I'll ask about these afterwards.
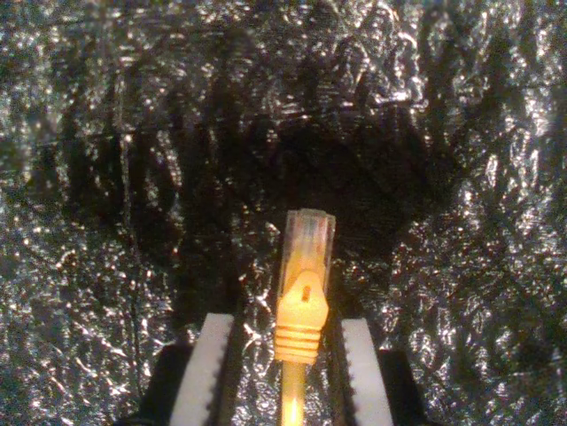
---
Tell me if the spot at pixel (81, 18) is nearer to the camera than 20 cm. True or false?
true
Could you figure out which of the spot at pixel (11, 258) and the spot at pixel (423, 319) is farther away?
the spot at pixel (423, 319)
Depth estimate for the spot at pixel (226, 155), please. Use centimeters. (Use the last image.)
approximately 12.5 cm
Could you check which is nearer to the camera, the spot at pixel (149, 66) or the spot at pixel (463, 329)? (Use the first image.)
the spot at pixel (149, 66)
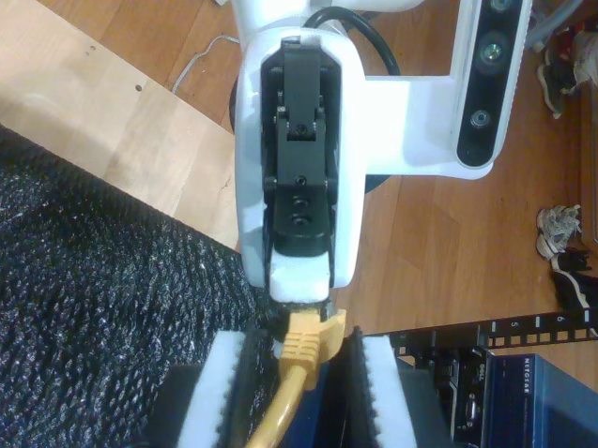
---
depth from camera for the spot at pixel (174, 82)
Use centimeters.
approximately 157.5 cm
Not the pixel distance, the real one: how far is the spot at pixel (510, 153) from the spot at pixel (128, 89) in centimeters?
approximately 228.6 cm
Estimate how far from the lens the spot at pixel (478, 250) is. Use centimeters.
approximately 228.1 cm
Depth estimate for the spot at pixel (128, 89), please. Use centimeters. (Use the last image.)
approximately 65.1 cm
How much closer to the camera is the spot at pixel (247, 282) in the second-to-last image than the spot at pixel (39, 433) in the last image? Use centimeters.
29.6 cm
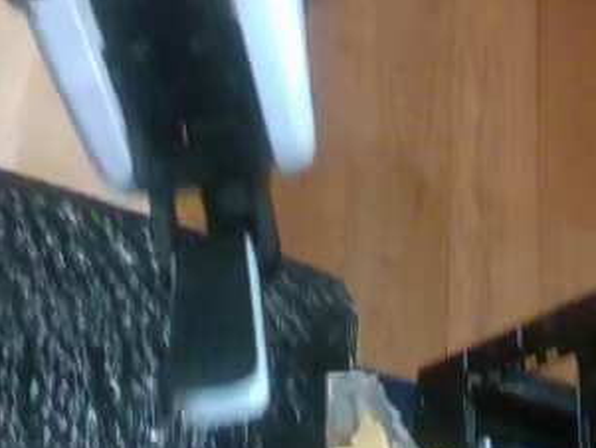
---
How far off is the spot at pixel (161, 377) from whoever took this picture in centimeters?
approximately 54.6 cm
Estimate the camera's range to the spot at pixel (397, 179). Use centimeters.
approximately 176.0 cm
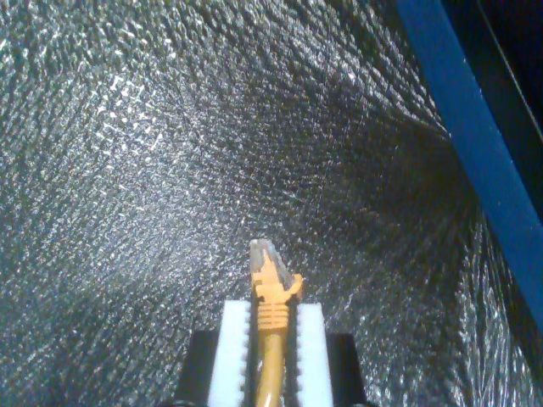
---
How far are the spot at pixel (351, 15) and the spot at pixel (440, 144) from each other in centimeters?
approximately 12.9 cm
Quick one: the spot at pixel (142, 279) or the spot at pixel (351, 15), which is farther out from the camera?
the spot at pixel (351, 15)
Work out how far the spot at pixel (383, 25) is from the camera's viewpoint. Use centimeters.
approximately 43.4 cm
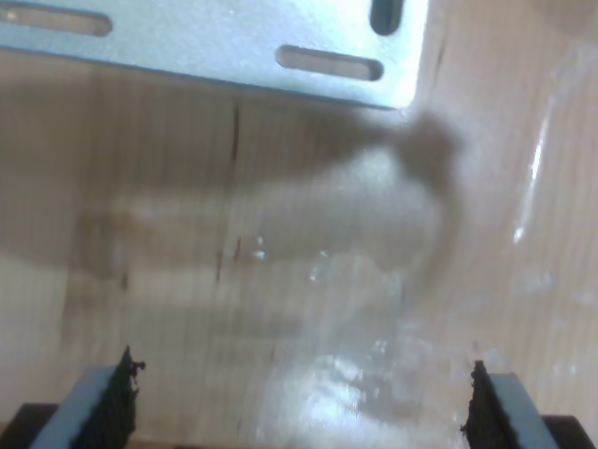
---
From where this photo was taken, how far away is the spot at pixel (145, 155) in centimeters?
approximately 17.6 cm
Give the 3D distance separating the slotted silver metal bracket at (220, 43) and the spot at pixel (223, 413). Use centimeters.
approximately 11.1 cm
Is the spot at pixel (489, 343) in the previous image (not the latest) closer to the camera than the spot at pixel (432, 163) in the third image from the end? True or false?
true
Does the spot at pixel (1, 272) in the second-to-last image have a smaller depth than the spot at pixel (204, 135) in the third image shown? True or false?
false
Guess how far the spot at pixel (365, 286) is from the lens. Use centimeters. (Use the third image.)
approximately 165.7 cm
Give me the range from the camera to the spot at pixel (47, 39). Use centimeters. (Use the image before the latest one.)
approximately 37.3 cm
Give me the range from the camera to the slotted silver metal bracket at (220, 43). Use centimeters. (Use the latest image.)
approximately 16.9 cm
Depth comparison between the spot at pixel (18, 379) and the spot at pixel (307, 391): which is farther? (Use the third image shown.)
the spot at pixel (307, 391)
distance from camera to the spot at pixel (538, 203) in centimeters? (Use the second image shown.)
approximately 268.2 cm
